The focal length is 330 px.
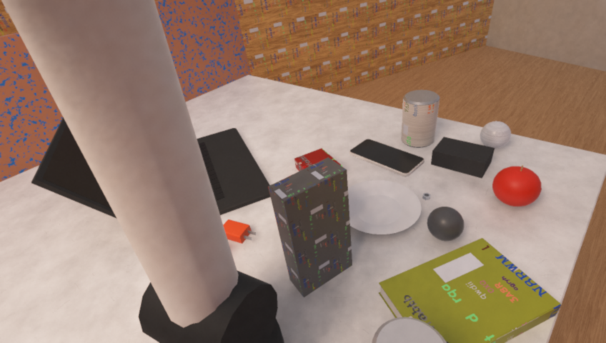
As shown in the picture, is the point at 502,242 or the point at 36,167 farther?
the point at 36,167

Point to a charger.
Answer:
[237,231]

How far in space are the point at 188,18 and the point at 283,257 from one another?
0.900 metres

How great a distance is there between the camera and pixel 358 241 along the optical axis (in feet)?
1.773

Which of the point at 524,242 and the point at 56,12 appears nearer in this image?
the point at 56,12

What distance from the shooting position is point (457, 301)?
411mm

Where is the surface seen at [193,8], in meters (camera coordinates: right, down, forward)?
(-0.357, -0.531, 1.073)

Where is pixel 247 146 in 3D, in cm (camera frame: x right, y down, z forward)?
(-14.2, -6.3, 84.3)

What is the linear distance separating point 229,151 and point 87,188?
0.329 meters

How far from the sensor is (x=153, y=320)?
1.051 feet

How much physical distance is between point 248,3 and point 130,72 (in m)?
2.745

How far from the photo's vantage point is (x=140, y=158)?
0.684 ft

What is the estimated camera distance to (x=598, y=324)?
4.034 ft

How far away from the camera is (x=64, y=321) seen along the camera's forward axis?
19.13 inches

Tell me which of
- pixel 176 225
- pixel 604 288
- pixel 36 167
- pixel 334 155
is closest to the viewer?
pixel 176 225

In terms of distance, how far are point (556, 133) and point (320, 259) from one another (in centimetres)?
253.5

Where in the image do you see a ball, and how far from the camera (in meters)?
(445, 224), 0.489 meters

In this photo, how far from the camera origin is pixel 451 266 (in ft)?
1.488

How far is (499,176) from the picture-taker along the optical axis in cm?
55.1

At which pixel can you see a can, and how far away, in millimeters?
[419, 118], 696 millimeters
